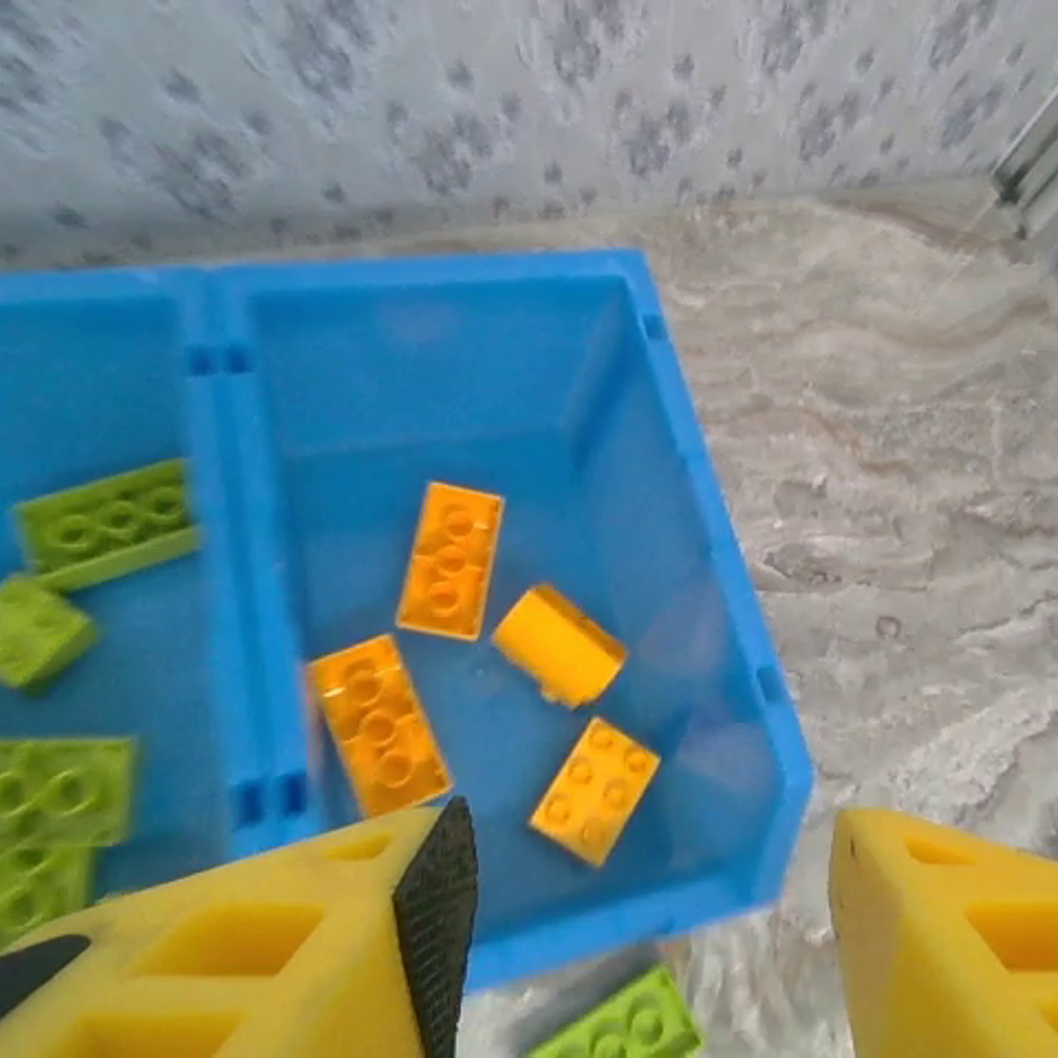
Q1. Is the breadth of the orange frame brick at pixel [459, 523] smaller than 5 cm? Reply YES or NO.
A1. YES.

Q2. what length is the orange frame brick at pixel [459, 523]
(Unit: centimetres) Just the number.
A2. 6.3

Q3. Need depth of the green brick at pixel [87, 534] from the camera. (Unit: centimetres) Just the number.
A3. 32.1

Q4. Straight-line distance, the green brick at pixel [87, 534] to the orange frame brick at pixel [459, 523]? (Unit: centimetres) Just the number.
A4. 13.8

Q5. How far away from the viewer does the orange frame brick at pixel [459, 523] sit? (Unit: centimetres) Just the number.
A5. 36.0

